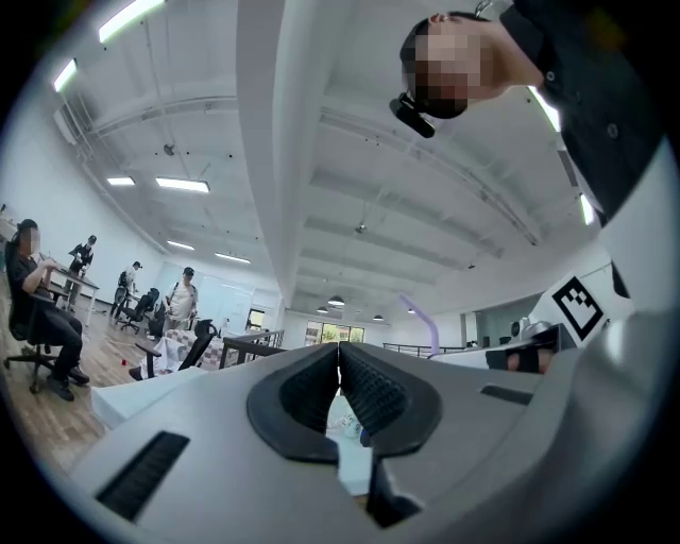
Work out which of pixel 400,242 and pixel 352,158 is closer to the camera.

Pixel 352,158 sits closer.

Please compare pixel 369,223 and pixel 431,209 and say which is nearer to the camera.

Pretty sure it's pixel 431,209.

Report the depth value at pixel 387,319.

I'd say 22.4 feet.

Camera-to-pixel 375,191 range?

Depth: 8.9 feet.

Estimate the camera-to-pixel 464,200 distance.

The camera is 8.0 feet from pixel 464,200.

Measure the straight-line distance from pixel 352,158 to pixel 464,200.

Around 7.3 feet.

